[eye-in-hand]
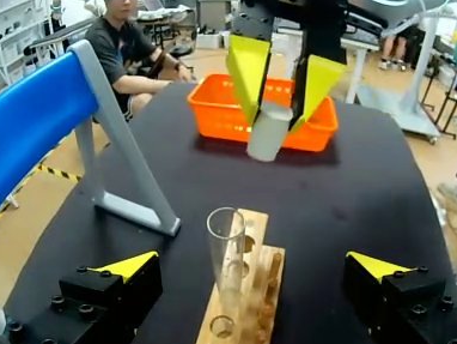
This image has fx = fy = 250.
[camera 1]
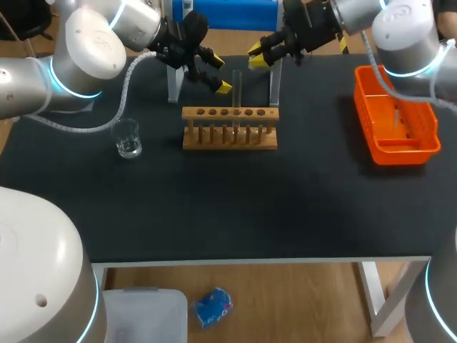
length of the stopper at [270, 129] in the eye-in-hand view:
2.9 cm
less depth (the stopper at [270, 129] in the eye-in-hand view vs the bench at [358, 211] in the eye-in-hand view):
the stopper
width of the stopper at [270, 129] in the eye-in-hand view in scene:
1.6 cm
